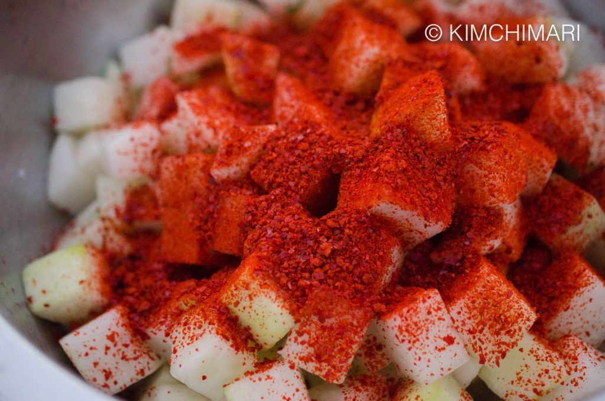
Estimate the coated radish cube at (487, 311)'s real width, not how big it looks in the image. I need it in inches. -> approx. 0.7in
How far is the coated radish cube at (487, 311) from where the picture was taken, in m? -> approx. 0.174m
